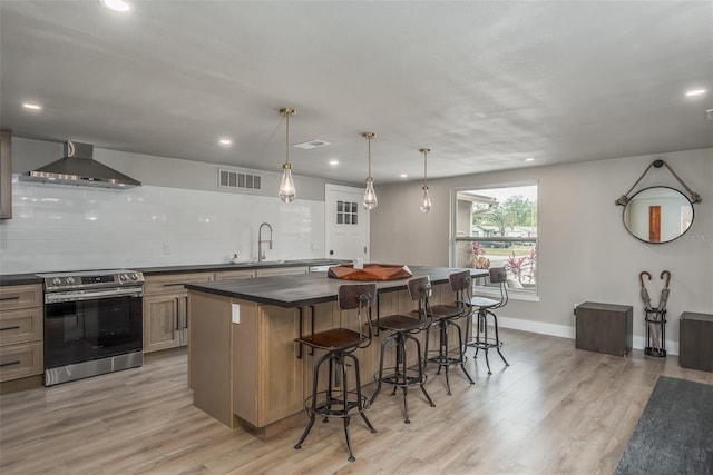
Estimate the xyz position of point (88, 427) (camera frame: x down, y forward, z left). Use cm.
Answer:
(134, 283, 189)

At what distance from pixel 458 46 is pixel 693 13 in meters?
1.00

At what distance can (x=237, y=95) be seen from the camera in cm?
282

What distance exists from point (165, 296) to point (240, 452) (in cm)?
252

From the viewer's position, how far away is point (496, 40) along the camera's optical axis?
6.63 ft

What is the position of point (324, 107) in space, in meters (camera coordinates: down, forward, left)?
(-1.00, 3.08, 0.24)

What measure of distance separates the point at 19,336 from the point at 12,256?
930mm

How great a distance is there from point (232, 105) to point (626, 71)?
8.61 feet

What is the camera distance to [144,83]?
8.60 ft

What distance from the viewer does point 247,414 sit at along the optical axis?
2.69 metres

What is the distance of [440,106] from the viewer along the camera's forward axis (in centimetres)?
305

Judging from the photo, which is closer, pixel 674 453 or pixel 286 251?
pixel 674 453

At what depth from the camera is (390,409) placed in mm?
3125

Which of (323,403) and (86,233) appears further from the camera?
(86,233)

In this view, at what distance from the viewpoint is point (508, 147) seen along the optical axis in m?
4.41

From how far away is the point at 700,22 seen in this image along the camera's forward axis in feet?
6.03

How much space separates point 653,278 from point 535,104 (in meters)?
3.19

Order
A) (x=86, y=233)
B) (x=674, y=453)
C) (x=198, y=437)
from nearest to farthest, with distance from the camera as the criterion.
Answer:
(x=674, y=453)
(x=198, y=437)
(x=86, y=233)

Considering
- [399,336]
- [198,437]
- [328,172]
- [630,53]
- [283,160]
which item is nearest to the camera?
[630,53]

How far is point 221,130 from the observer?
3771 millimetres

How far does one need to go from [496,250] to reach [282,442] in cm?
462

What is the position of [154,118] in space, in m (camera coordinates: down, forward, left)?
(-1.00, 3.38, 1.70)

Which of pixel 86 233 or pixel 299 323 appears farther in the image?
pixel 86 233
